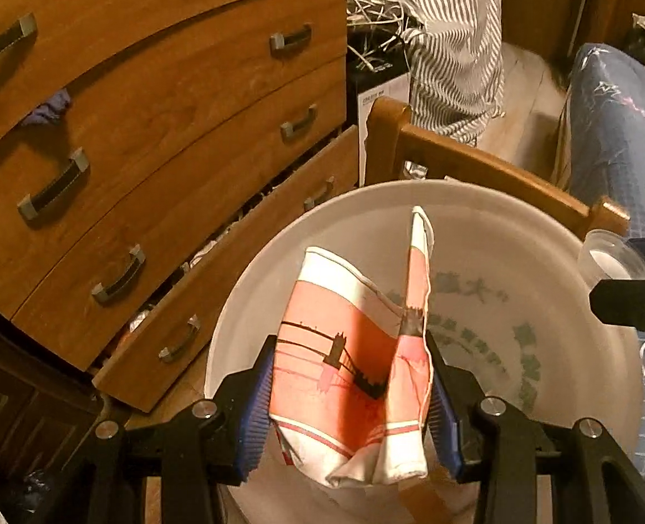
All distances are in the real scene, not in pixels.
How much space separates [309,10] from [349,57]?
0.218 metres

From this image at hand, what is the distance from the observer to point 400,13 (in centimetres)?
68.4

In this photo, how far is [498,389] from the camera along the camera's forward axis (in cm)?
26.6

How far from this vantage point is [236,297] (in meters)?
0.168

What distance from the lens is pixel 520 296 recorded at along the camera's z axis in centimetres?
23.0

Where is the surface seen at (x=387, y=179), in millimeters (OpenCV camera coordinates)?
(61, -78, 311)

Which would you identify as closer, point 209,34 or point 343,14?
point 209,34

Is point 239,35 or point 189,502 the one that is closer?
point 189,502

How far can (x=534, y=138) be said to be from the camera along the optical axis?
3.576 feet

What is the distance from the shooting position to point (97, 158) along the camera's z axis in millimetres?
324

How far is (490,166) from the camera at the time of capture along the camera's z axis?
0.242 m

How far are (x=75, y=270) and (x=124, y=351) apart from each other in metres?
0.170

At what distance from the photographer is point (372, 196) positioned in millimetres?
213

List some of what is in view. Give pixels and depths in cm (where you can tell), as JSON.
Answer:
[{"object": "white bin", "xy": [597, 395], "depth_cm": 14.6}, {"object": "clear cup", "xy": [608, 259]}]

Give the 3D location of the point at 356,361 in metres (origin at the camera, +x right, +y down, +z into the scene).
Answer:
(0.011, 0.031, 0.103)

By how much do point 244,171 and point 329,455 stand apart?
543 mm

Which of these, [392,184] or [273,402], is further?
[392,184]

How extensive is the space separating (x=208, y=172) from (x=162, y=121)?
0.127 meters
